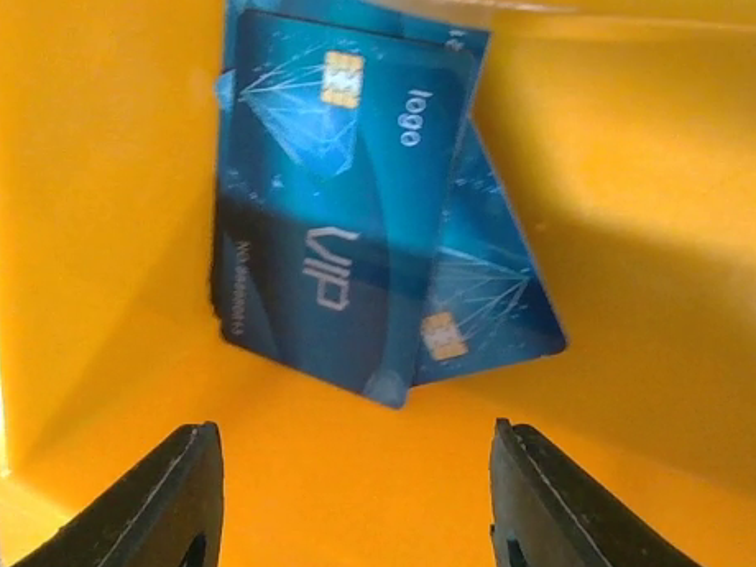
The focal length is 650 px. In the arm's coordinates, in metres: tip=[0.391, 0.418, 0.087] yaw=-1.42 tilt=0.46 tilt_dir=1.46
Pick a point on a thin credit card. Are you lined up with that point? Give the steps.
Thin credit card: pixel (347, 125)
Where the gripper would land: (461, 311)
Gap right in the image ≈ -0.026 m
Gap up in the image ≈ 0.039 m
Image right, in the arm's axes = (cos(yaw), sin(yaw)) = (cos(-1.42), sin(-1.42)) = (0.150, -0.989)
Image up, in the arm's axes = (-sin(yaw), cos(yaw)) = (0.989, 0.150)
Move = gap right × image right + gap up × image up = -0.026 × (0.150, -0.989) + 0.039 × (0.989, 0.150) = (0.035, 0.032) m
New position = tip + move = (0.391, 0.418) + (0.035, 0.032) = (0.426, 0.450) m
Length of the move = √(0.035² + 0.032²) = 0.047 m
Lined up (within 0.02 m)? 0.047 ≥ 0.02, so no
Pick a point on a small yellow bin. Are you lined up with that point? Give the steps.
Small yellow bin: pixel (679, 106)
Where the gripper would land: (461, 311)
Gap right in the image ≈ 0.036 m
Gap up in the image ≈ 0.046 m
Image right, in the arm's axes = (cos(yaw), sin(yaw)) = (cos(-1.42), sin(-1.42)) = (0.150, -0.989)
Image up, in the arm's axes = (-sin(yaw), cos(yaw)) = (0.989, 0.150)
Move = gap right × image right + gap up × image up = 0.036 × (0.150, -0.989) + 0.046 × (0.989, 0.150) = (0.051, -0.029) m
New position = tip + move = (0.391, 0.418) + (0.051, -0.029) = (0.442, 0.389) m
Length of the move = √(0.051² + (-0.029)²) = 0.059 m
Lined up (within 0.02 m)? 0.059 ≥ 0.02, so no
